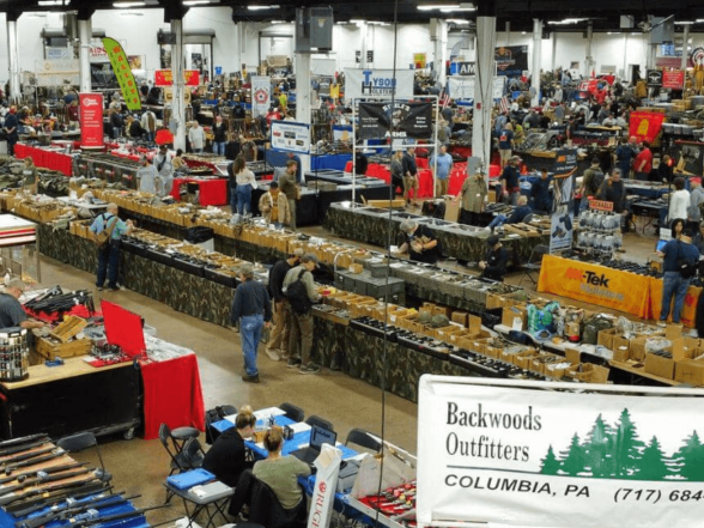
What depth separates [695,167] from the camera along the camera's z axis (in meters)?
23.2

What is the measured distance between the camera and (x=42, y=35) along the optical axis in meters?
45.2

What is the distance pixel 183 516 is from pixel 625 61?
51535 millimetres

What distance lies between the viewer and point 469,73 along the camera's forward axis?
2826 cm

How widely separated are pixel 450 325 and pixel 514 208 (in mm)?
6488

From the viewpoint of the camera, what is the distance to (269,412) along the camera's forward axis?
29.0ft

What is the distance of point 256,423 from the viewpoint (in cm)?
839

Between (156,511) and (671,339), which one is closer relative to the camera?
(156,511)

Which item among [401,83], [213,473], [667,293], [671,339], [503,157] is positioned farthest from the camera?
[503,157]

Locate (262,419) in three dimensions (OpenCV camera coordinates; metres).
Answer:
(-0.78, 1.36, 8.63)

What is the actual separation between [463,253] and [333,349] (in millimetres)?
5496

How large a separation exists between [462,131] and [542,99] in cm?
1013

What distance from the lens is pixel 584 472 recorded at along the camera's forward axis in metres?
3.90

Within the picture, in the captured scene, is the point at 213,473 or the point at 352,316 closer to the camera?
the point at 213,473

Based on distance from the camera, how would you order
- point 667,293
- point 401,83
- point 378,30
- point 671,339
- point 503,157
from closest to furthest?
point 671,339 → point 667,293 → point 401,83 → point 503,157 → point 378,30

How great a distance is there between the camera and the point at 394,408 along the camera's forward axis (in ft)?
35.0

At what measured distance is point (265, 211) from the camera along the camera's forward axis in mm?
16936

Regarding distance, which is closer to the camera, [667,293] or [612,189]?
[667,293]

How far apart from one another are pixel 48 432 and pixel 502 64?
1400 inches

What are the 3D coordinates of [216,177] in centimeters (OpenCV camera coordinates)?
(-307, -195, 2216)

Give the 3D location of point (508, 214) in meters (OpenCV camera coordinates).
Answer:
(2.67, -0.84, 17.10)

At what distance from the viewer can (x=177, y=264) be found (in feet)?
45.4

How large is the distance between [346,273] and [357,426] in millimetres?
3455
